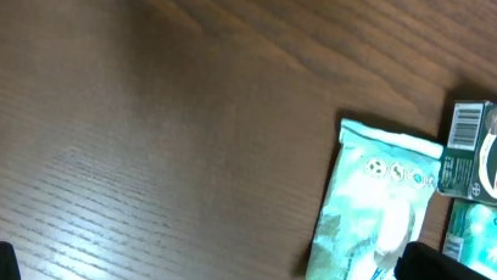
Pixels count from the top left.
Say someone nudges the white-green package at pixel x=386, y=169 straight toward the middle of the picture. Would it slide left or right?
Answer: Left
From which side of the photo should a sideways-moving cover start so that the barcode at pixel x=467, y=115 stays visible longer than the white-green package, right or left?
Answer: Left
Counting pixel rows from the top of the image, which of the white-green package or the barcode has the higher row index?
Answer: The white-green package
